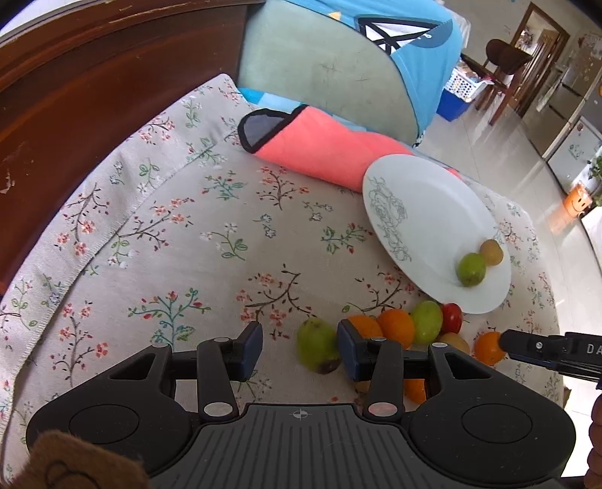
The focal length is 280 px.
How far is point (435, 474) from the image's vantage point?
0.123 feet

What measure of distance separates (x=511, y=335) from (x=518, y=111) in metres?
4.73

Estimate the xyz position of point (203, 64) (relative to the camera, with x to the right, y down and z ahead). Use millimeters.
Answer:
(-122, -244, 273)

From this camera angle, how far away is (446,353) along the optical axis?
8.7cm

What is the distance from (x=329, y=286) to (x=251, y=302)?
0.06 meters

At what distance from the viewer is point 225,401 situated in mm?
64

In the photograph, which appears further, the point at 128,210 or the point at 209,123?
the point at 209,123

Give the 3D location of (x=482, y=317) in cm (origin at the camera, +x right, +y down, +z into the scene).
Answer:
(17.6, 5.6, 22.9)

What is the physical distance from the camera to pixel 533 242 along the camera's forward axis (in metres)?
0.34

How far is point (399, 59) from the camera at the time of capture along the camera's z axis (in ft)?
0.98

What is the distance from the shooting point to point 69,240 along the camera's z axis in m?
0.16

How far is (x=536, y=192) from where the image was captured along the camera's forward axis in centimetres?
137.4

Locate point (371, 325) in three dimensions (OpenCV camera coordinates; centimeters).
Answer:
(4.5, 4.2, 17.5)

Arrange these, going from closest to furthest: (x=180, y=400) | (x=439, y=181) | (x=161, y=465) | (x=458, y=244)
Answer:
(x=161, y=465) < (x=180, y=400) < (x=458, y=244) < (x=439, y=181)

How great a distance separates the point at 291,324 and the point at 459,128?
5.975 ft

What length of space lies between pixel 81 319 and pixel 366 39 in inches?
17.63

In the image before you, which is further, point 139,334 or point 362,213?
point 362,213

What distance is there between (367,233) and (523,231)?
0.32m

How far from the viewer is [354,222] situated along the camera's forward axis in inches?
10.11

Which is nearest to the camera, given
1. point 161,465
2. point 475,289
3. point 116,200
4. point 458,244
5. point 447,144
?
point 161,465

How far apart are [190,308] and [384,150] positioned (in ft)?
0.90

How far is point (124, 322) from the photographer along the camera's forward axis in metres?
0.16

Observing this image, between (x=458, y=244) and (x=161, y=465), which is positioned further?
(x=458, y=244)
